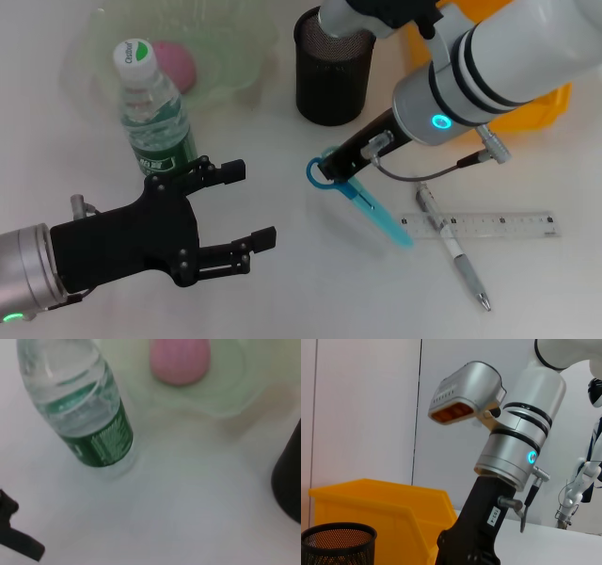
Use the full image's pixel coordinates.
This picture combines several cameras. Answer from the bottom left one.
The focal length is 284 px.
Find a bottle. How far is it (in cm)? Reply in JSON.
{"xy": [79, 410], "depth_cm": 19.4}
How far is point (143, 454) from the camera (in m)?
0.287
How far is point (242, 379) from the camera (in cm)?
30.8
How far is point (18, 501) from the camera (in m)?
0.282
